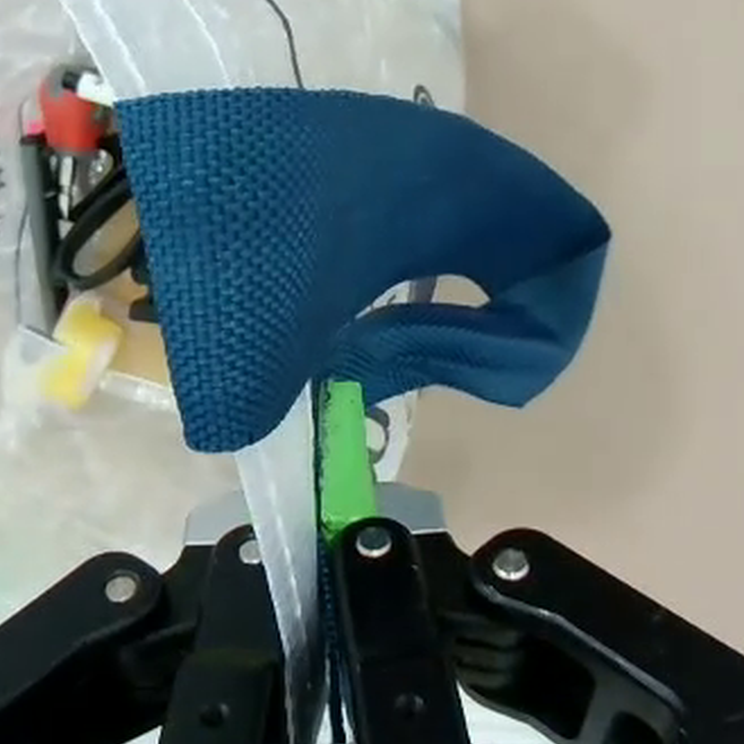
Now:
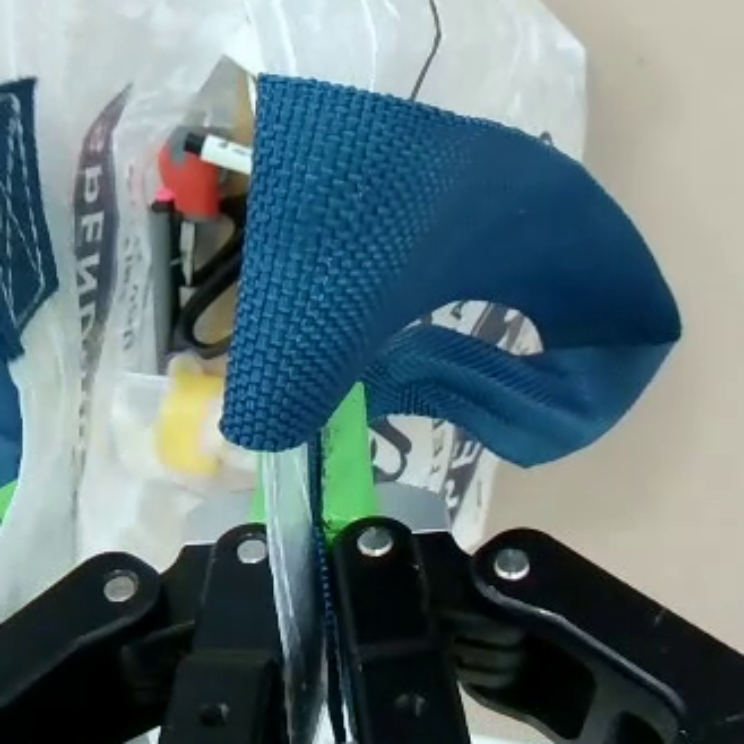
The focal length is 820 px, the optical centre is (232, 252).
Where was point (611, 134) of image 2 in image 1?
[486, 23]
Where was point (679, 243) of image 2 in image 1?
[572, 125]
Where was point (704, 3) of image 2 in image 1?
out of view
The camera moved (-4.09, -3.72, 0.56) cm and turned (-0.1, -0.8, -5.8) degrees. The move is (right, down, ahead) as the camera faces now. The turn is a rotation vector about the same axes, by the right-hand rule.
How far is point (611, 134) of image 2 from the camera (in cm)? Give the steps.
Same point in image 1: (486, 23)
Lens distortion: too large to triangulate
Depth by eye ≈ 33.3 cm
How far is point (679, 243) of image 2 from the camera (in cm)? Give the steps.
Same point in image 1: (572, 125)
Lens distortion: too large to triangulate
Depth by eye ≈ 33.5 cm
